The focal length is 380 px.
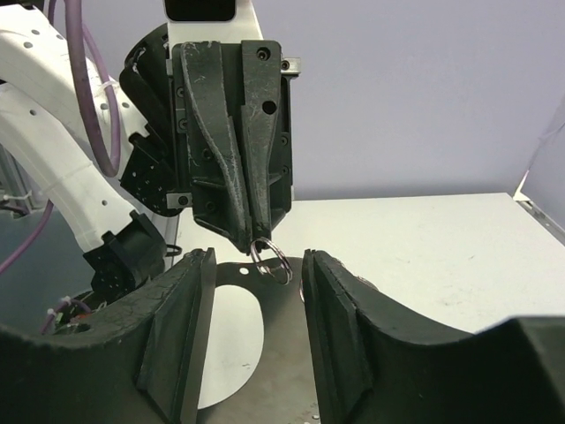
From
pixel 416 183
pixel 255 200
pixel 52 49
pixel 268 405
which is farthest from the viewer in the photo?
pixel 416 183

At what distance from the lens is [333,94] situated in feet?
2.261

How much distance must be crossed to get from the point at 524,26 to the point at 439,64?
0.150 meters

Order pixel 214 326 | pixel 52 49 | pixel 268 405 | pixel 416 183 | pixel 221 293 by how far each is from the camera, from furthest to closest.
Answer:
pixel 416 183
pixel 221 293
pixel 214 326
pixel 268 405
pixel 52 49

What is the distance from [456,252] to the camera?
686 mm

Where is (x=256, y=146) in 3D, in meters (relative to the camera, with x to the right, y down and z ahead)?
(-0.013, -0.032, 0.184)

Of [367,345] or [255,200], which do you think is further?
[255,200]

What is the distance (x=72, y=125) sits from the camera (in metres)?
0.343

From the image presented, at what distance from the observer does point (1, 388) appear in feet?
0.109

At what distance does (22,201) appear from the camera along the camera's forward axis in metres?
0.695

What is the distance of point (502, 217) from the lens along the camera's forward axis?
2.574 feet

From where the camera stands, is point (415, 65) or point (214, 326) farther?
point (415, 65)

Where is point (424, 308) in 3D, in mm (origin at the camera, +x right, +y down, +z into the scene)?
(211, 144, 580)

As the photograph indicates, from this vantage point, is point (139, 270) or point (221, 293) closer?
point (139, 270)

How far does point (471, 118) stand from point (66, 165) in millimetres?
713

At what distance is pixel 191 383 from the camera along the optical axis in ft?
0.349

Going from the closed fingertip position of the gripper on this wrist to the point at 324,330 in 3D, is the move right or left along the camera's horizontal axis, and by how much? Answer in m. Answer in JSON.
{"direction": "right", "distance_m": 0.021}

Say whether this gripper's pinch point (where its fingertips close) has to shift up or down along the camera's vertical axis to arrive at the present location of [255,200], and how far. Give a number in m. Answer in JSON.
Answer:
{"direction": "up", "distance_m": 0.023}

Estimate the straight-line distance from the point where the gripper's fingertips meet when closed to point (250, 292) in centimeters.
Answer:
44.6

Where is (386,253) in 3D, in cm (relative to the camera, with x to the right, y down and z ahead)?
(17.9, 7.1, 67.4)

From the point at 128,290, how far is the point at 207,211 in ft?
0.945

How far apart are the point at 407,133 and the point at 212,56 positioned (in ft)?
2.059

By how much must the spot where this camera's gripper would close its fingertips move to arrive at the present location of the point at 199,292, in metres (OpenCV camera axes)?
(-0.016, 0.007, -0.031)

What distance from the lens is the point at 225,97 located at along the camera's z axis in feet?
0.654

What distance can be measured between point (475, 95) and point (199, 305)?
767 mm

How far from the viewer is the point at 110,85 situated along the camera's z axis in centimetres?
34.0

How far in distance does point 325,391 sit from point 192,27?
0.205 meters
